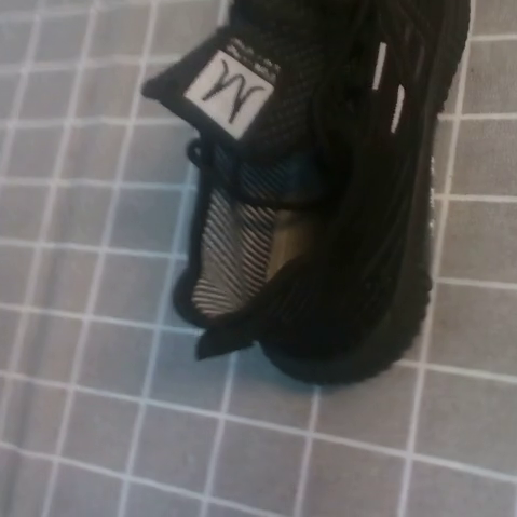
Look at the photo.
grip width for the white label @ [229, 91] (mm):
27
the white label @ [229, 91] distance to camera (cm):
25.9
